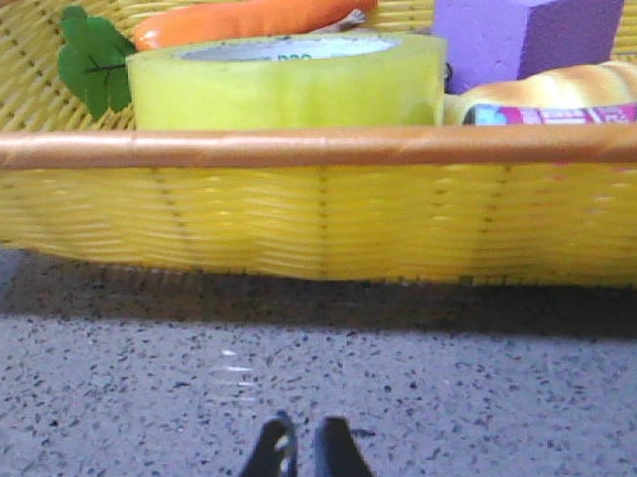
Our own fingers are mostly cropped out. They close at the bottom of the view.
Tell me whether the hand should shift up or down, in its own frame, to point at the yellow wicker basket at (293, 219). Up.
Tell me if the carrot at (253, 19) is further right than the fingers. No.
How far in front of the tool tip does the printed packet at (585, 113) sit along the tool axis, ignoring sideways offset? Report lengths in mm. Around 100 millimeters.
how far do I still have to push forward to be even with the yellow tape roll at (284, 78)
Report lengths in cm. Around 9.5 centimeters.
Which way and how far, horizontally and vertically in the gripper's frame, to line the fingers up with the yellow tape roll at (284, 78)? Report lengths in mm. Left by 3 millimeters, up by 65 millimeters.
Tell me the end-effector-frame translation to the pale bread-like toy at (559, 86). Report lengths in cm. Right by 10.0 centimeters, up by 6.1 centimeters, forward by 14.9 centimeters.
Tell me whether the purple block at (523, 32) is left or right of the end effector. Right.
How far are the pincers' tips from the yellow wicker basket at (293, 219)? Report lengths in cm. Around 8.0 centimeters.
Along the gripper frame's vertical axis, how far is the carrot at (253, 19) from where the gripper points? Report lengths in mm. Up by 90 millimeters.
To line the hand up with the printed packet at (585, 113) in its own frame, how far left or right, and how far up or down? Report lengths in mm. Right by 89 millimeters, up by 55 millimeters.
